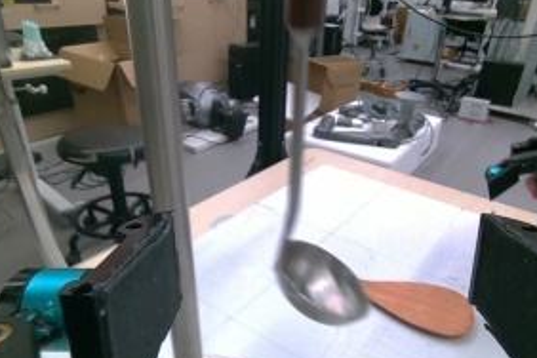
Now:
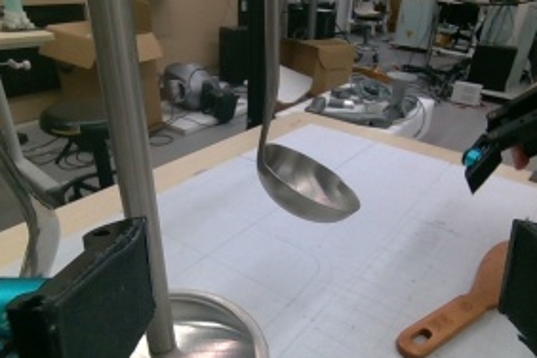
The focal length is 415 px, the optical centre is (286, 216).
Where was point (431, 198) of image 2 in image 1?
[443, 250]
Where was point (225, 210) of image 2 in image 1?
[246, 266]
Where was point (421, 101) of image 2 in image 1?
[429, 120]
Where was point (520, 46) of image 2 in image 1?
[528, 62]
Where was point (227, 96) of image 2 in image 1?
[237, 114]
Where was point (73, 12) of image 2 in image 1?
[86, 33]
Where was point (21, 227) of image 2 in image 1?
hidden
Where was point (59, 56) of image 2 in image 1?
[74, 77]
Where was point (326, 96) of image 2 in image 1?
[334, 114]
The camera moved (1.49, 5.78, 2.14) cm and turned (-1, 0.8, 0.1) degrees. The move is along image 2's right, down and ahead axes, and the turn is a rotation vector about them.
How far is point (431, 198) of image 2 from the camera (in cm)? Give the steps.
Match in image 1: (443, 250)
Lens distortion: small
With the camera's turn undone = (443, 250) rotated by (1, -0.8, -0.1) degrees = (436, 242)
Shift in y = 242 - 198 = 44 px
Pixels from centre = 242 - 216 = 26 px
Depth = (focal length * move down - pixels from centre * move ahead) / shift = (415 * 5.78 - 26 * 2.14) / 44 = (2398.7 - 55.64) / 44 = 2343.06 / 44 = 53.3 cm
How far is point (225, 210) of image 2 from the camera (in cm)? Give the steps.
Match in image 1: (246, 266)
Lens distortion: small
With the camera's turn undone = (246, 266) rotated by (1, -0.8, -0.1) degrees = (240, 259)
Shift in y = 259 - 210 = 49 px
Pixels from centre = 259 - 216 = 43 px
Depth = (focal length * move down - pixels from centre * move ahead) / shift = (415 * 5.78 - 43 * 2.14) / 49 = (2398.7 - 92.02) / 49 = 2306.68 / 49 = 47.1 cm
